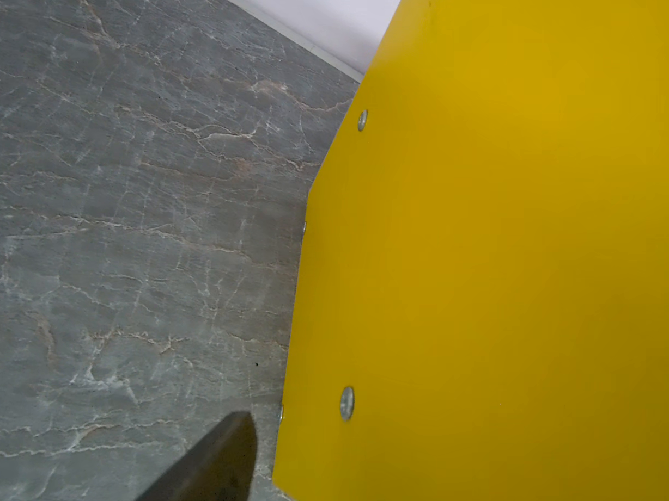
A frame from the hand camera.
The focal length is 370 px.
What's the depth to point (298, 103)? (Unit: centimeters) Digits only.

36.0

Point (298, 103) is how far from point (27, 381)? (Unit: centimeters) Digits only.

26.4

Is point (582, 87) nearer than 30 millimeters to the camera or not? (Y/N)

N

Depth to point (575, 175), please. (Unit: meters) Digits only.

0.057

